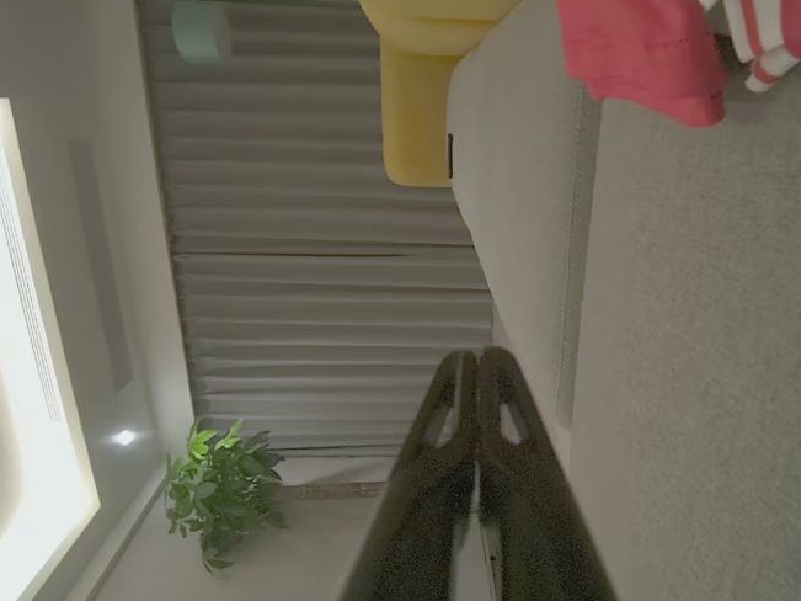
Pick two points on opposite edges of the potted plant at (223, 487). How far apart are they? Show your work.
Actual span ≈ 77.3 cm
Edges: (222, 432), (225, 568)
Span in the image = √((225 - 222)² + (568 - 432)²) = 136 px
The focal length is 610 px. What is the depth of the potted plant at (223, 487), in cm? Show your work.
Depth = focal length × actual span / span in the image = 610 × 77.3 / 136 = 346.7 cm
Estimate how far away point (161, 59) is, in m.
3.518
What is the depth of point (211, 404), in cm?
420.3
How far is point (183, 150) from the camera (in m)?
3.691
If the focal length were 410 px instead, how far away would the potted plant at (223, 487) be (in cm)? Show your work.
Depth = focal length × actual span / span in the image = 410 × 77.3 / 136 = 233.0 cm
